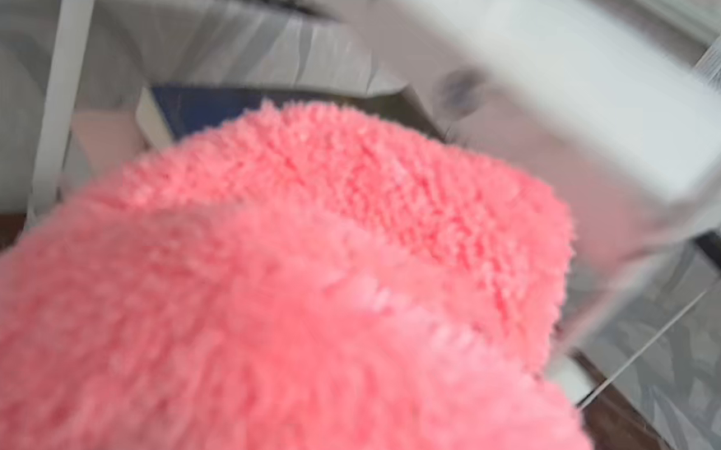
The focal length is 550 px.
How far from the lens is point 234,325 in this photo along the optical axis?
54mm

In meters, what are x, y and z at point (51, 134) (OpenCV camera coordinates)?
(-0.138, -0.037, 0.236)

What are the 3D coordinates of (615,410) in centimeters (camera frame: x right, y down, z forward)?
(31.6, 21.8, 71.4)

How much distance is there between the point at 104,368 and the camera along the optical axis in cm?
5.4

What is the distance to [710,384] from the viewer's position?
75.5 centimetres

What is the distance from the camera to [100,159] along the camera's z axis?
24.9 centimetres

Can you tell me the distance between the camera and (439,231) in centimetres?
7.7

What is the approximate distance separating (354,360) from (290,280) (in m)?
0.011

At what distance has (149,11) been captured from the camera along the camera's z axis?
18.69 inches

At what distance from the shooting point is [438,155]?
0.081 meters

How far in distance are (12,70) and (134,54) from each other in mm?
100

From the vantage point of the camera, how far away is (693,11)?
73.0 cm

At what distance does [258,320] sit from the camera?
2.16 inches

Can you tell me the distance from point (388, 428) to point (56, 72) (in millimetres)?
225

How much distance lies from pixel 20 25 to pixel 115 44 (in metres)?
0.076

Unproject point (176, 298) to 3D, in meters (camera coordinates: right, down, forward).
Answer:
(-0.019, 0.007, 0.056)
